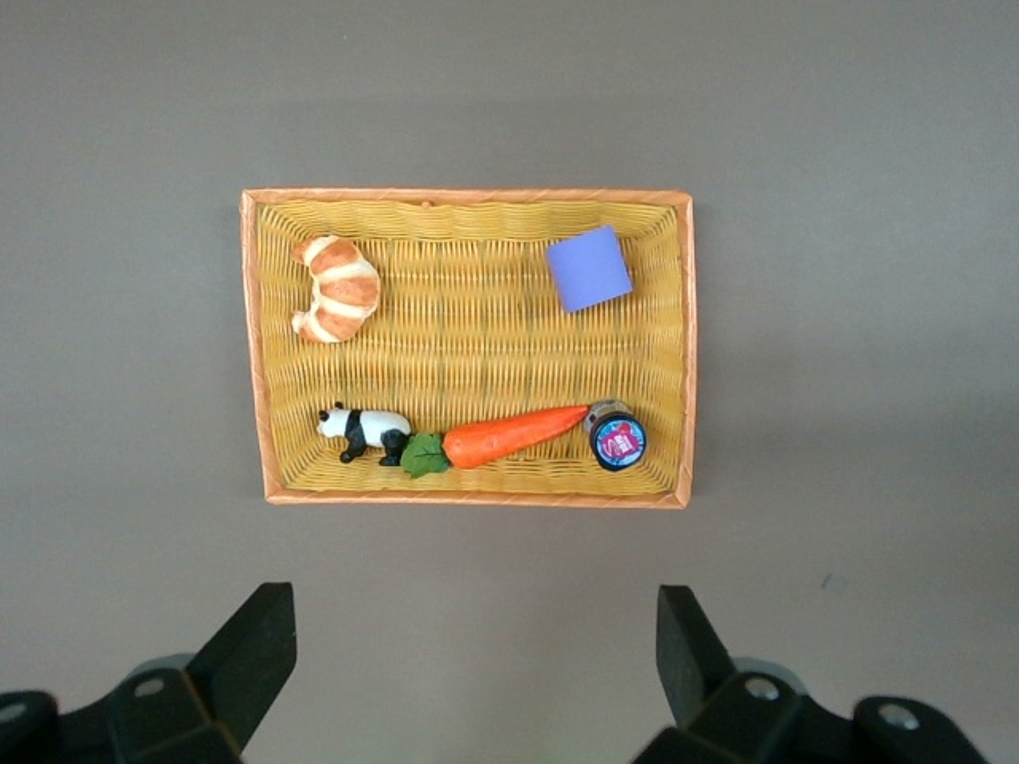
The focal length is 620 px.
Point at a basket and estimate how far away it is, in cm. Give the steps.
Location: (468, 341)
Endpoints: (249, 346), (695, 349)
Apparent size = √((695 - 249)² + (349 - 346)²) = 446 px
True size ≈ 39.8 cm
Depth = focal length × true size / apparent size = 620 × 39.8 / 446 = 55.3 cm
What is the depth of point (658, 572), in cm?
64.6
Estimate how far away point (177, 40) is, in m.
0.577
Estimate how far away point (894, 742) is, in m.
0.090
